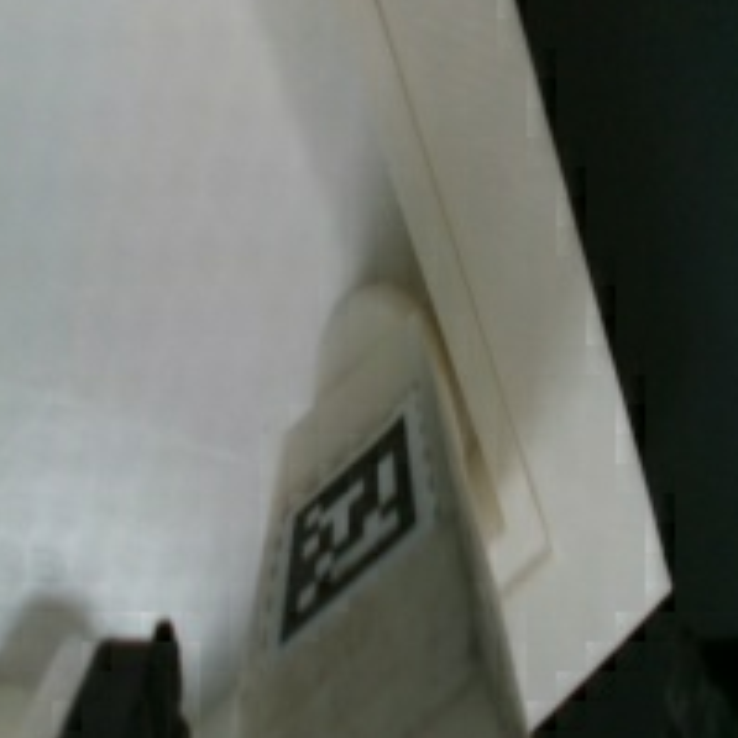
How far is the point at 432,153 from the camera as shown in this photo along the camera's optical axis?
0.107 metres

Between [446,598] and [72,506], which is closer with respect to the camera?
[446,598]

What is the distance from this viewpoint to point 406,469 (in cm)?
8.3

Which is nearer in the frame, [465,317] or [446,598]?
[446,598]

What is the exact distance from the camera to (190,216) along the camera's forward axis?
0.134 m

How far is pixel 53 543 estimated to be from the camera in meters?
0.149

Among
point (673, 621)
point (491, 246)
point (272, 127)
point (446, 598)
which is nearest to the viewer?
point (446, 598)

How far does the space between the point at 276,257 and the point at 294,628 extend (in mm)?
70

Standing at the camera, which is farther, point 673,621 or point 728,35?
point 673,621

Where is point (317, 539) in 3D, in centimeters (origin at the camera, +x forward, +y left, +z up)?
(8.6, 0.8, -1.4)

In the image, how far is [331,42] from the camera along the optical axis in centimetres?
12.8

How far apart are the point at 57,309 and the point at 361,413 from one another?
8.0 centimetres

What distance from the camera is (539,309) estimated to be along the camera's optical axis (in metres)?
0.113

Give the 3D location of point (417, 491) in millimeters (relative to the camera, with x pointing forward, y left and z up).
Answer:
(78, -6, -9)

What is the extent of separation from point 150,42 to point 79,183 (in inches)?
0.96

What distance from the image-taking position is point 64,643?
6.06 inches

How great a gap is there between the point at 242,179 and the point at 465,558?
86mm

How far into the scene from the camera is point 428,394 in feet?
0.302

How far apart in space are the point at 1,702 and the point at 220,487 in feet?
0.212

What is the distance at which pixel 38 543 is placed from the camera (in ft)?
0.488

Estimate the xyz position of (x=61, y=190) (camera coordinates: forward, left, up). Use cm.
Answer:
(13.2, 6.8, 2.2)

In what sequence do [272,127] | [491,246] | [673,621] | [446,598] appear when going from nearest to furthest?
[446,598] → [491,246] → [272,127] → [673,621]

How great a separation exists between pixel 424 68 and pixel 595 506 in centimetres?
6.2
